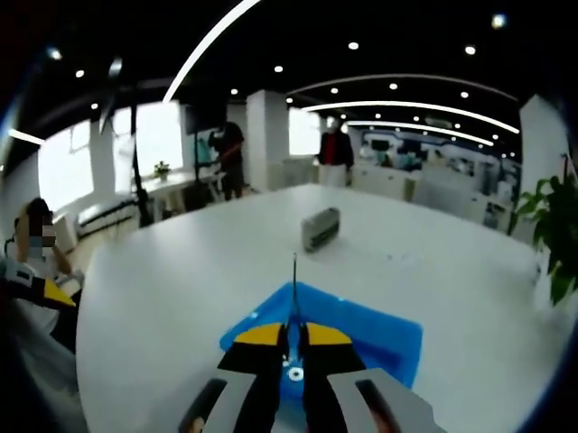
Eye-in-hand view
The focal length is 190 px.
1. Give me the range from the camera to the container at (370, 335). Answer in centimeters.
18.1
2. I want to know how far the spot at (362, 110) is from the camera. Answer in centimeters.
468.3
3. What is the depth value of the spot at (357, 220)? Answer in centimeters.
57.2
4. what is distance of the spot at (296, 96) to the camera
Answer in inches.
158.2
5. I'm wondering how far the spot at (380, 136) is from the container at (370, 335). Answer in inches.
228.3
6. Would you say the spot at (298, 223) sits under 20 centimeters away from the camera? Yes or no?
No.
